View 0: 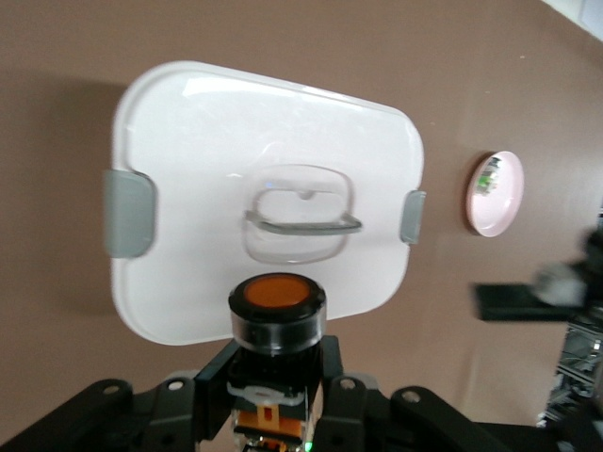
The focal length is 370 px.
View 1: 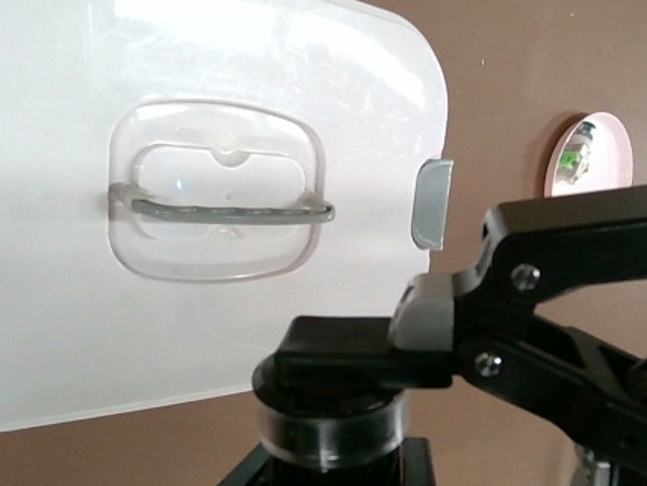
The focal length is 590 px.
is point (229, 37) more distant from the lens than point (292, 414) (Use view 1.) yes
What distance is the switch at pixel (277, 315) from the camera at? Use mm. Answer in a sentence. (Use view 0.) The z-distance from the camera to the switch at pixel (277, 315) is 115 millimeters.
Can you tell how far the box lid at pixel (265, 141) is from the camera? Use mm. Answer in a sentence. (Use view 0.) As far as I can tell, the box lid at pixel (265, 141) is 315 millimeters from the camera.
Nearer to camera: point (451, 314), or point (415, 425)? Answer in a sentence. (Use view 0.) Of point (451, 314) and point (415, 425), the one in front from the camera's view is point (415, 425).
